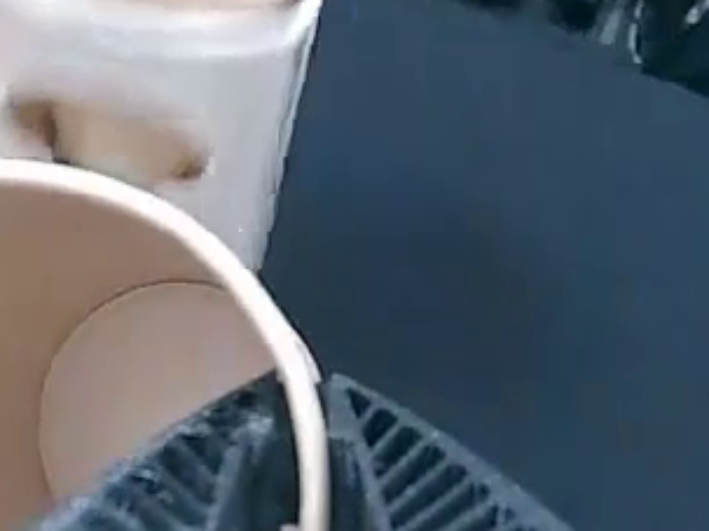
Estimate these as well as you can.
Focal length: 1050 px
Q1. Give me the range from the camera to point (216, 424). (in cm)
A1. About 11.8 centimeters

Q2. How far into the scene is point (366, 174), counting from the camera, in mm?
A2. About 416 millimeters

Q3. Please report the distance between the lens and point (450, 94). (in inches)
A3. About 18.0 inches

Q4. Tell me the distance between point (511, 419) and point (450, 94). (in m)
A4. About 0.162 meters

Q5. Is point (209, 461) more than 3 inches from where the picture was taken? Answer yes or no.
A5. Yes

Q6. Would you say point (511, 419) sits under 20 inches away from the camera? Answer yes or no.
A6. Yes

